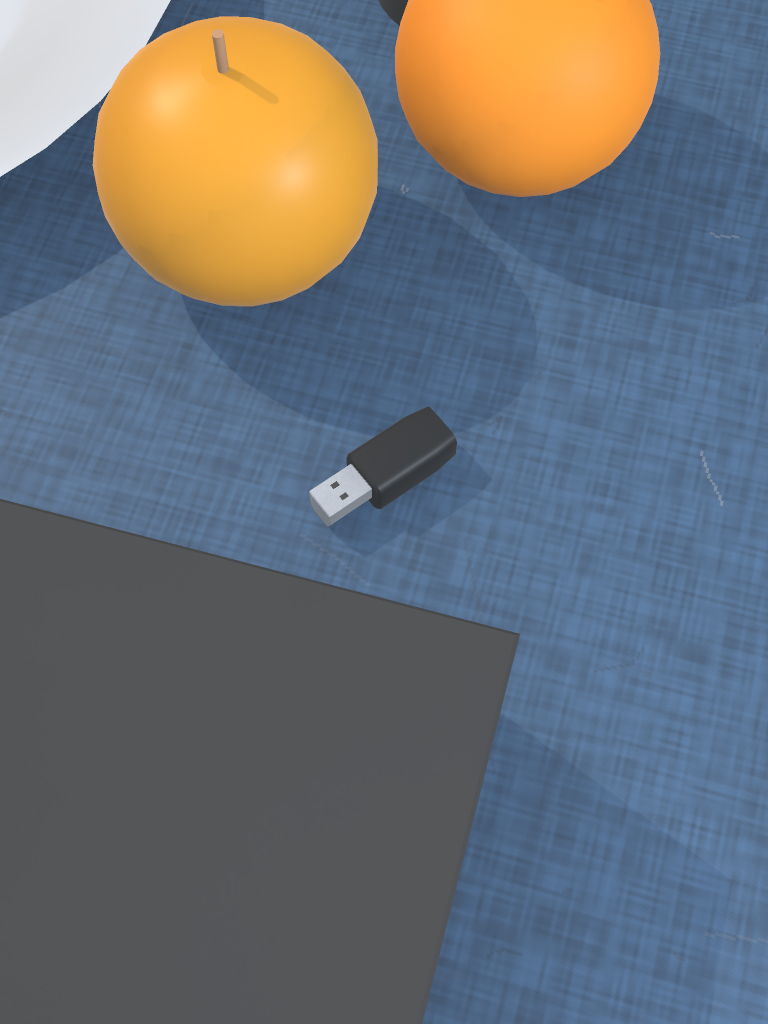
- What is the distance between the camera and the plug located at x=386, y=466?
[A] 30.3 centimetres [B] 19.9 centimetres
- [A] 30.3 centimetres
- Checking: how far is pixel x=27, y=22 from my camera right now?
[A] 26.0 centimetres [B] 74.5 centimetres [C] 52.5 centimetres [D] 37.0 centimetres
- [D] 37.0 centimetres
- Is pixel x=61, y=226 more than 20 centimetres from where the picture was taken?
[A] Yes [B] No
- [A] Yes
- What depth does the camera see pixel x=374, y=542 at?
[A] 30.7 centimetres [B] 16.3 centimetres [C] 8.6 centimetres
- [A] 30.7 centimetres
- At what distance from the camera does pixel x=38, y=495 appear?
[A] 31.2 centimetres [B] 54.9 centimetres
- [A] 31.2 centimetres
